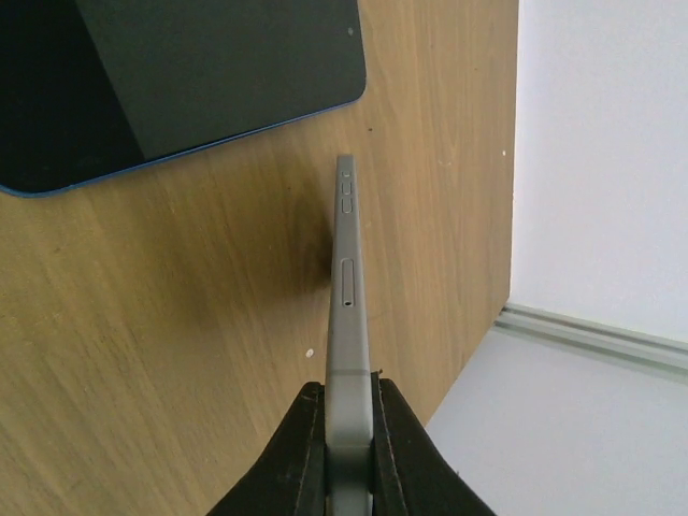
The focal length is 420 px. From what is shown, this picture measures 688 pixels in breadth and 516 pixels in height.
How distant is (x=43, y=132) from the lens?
0.326 ft

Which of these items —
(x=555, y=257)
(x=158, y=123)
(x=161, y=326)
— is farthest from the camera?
(x=555, y=257)

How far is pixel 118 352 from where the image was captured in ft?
0.430

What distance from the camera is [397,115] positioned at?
233mm

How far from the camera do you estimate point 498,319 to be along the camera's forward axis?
52.4 cm

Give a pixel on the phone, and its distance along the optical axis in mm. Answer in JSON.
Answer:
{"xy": [346, 269], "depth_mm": 111}

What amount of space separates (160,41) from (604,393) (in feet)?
1.549

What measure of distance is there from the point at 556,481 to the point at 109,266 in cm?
37.9

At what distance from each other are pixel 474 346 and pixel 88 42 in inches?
15.29

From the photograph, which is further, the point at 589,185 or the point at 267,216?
the point at 589,185

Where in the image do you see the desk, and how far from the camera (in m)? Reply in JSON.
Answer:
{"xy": [161, 323], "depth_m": 0.141}

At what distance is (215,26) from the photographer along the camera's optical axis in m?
0.129

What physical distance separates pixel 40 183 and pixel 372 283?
17.1 cm

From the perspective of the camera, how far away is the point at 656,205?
15.18 inches

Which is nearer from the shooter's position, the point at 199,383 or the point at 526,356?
the point at 199,383

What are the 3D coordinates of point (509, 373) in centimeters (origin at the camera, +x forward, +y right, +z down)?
(45.6, 17.8, 12.4)

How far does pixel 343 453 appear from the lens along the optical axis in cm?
7.1

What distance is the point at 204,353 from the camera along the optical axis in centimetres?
15.7

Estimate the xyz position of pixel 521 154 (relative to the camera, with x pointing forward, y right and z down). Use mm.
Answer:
(433, 182, -109)
